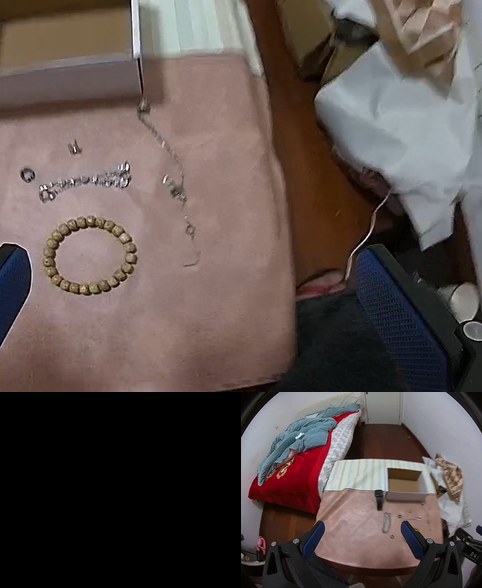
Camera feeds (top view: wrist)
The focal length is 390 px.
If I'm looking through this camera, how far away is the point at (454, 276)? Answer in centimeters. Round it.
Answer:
84 cm
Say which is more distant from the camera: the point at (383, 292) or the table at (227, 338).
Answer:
the table at (227, 338)
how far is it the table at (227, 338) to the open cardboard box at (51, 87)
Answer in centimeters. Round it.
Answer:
28 cm
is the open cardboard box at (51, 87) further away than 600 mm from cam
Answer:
no
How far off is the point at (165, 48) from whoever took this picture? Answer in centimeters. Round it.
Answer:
37 cm
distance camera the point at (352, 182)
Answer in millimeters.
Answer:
867 mm
